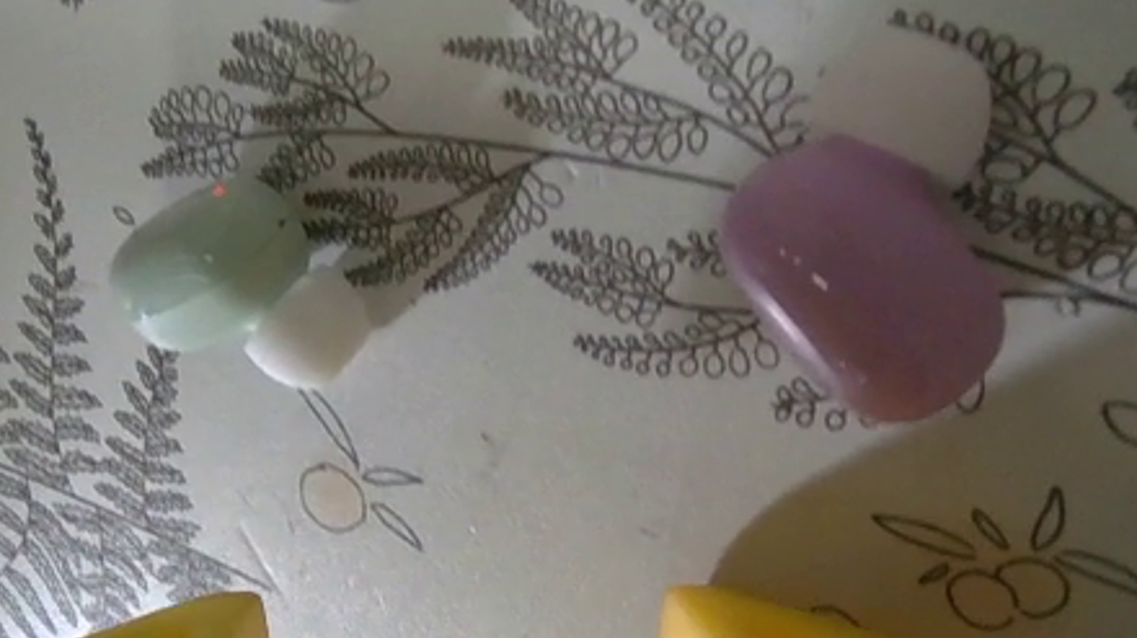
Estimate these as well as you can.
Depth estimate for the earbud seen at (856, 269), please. roughly 2.7 in
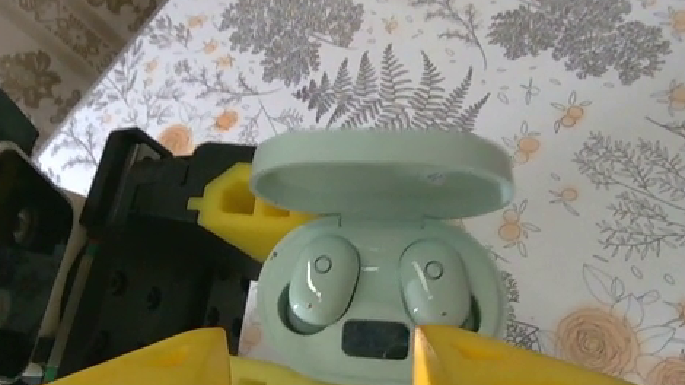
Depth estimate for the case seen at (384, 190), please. roughly 5.0 in
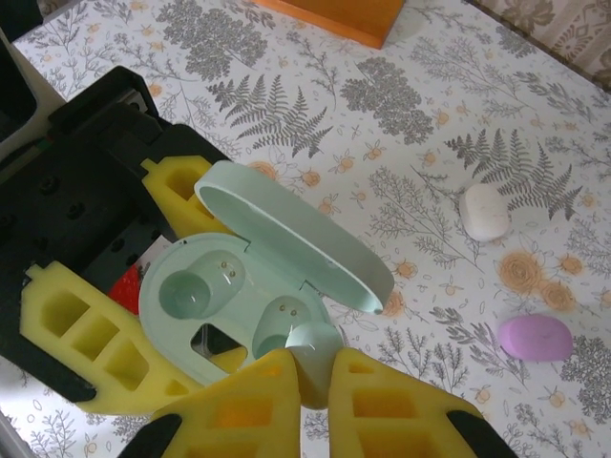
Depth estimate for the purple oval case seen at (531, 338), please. roughly 13.2 in
